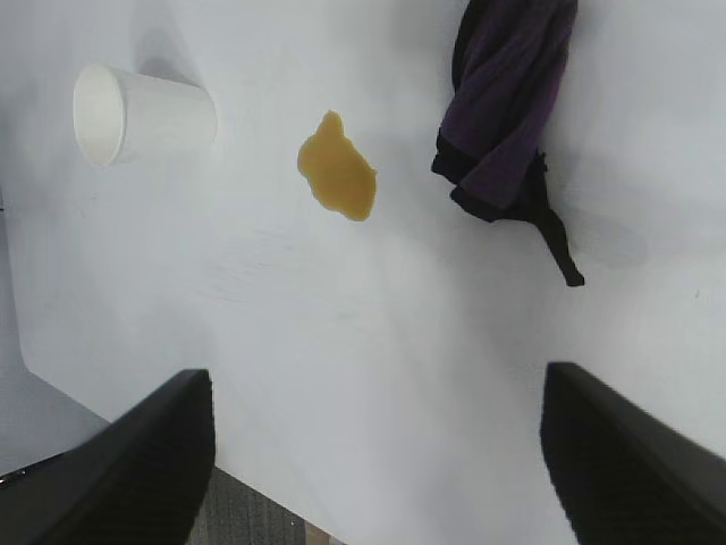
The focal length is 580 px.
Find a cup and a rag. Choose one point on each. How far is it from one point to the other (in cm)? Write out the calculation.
Cup: pixel (142, 114), depth ≈ 38.9 cm
Rag: pixel (511, 102), depth ≈ 26.3 cm
Gap in the image plane ≈ 21.5 cm
Depth gap = 38.9 − 26.3 = 12.6 cm
Straight-line distance = √(gap in the image plane² + depth gap²) = √(21.5² + 12.6²) = 24.9 cm
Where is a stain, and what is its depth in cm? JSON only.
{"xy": [337, 169], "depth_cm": 36.8}
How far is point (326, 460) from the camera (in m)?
0.405
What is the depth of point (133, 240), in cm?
53.8
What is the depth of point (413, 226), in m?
0.338
